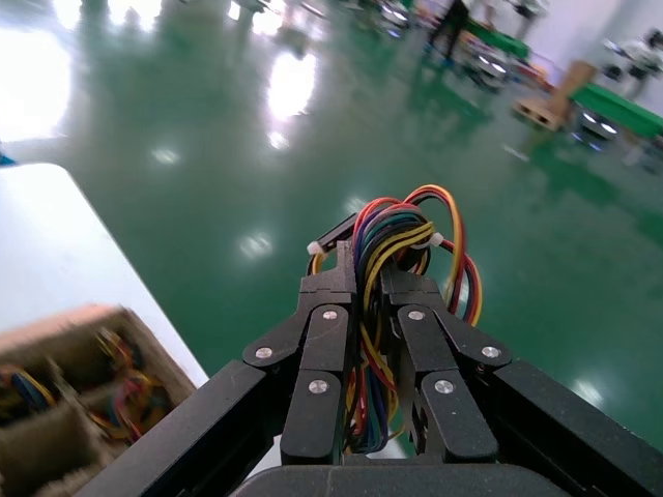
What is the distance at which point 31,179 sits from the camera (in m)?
1.03

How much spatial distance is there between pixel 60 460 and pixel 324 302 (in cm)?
52.2

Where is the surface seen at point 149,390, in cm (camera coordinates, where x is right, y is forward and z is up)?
(-20.7, 51.0, -16.2)

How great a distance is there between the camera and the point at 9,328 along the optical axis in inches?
29.68

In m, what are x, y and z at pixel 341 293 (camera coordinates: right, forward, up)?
(0.003, 0.125, -0.013)

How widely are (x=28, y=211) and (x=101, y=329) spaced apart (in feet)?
1.88

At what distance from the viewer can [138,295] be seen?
0.88m

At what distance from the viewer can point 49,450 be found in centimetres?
47.6

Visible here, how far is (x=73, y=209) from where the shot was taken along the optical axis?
1.00 m

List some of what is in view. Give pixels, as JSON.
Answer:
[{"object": "coloured wires", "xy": [370, 311]}]

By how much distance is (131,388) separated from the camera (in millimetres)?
493

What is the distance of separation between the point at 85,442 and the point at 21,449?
0.06 metres

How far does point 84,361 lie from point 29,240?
1.633 feet

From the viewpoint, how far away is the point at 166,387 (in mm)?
533

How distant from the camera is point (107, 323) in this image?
1.846ft
